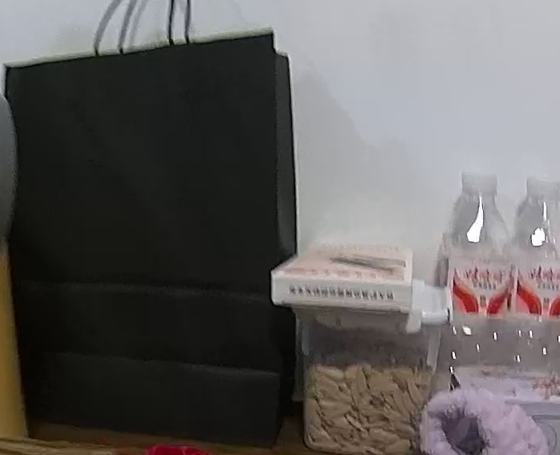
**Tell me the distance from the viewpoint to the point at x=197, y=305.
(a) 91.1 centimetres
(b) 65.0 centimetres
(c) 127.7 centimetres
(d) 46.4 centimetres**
d

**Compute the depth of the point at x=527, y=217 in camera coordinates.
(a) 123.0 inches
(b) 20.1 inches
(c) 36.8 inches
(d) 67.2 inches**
b

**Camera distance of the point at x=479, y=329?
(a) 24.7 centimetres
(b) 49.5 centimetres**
b

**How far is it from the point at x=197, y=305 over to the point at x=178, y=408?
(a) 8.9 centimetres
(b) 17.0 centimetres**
a

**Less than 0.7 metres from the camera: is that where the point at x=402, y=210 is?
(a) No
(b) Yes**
b

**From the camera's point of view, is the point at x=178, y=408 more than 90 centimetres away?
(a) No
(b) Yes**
a

